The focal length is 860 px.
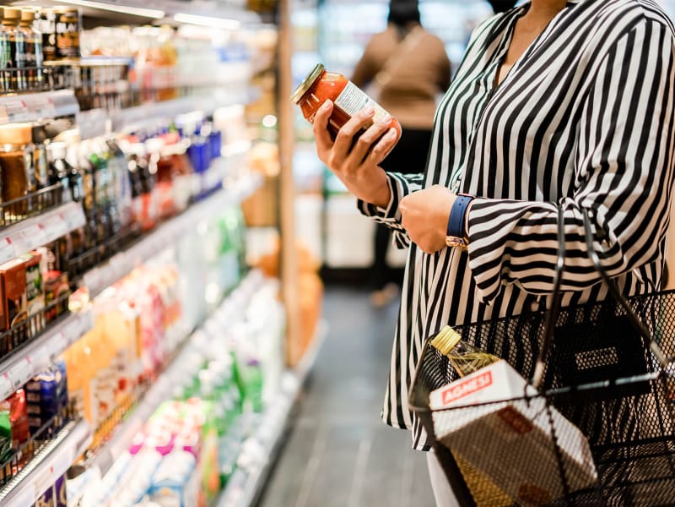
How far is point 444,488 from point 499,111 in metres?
0.63

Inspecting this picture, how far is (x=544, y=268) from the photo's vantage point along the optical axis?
1.22 m

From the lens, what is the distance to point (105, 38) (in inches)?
93.5

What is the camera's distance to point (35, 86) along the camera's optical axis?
1682mm

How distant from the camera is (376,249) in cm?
573

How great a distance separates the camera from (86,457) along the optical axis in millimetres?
1948

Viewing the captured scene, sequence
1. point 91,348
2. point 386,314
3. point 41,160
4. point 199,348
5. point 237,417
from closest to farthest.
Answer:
point 41,160 < point 91,348 < point 199,348 < point 237,417 < point 386,314

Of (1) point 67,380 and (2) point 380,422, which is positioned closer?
(1) point 67,380

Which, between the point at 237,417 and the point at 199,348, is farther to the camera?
the point at 237,417

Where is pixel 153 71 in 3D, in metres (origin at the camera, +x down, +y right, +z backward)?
(-0.54, -0.55, -2.54)

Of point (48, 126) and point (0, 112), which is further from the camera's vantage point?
point (48, 126)

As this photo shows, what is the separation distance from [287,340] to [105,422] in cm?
212

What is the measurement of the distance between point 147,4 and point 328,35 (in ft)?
14.2

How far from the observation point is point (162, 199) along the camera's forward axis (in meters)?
2.63

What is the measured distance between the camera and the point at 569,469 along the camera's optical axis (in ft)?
3.56

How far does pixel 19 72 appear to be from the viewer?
1.61 metres

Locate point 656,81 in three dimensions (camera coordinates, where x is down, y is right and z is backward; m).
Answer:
(-0.23, 0.43, -1.16)

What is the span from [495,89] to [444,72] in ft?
12.3

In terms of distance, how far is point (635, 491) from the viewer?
1.16 metres

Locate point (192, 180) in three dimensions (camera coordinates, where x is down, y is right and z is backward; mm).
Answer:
(-250, -496, -2936)

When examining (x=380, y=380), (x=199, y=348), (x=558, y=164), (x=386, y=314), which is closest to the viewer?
(x=558, y=164)

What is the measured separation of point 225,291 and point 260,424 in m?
0.58

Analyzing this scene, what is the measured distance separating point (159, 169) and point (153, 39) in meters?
0.40
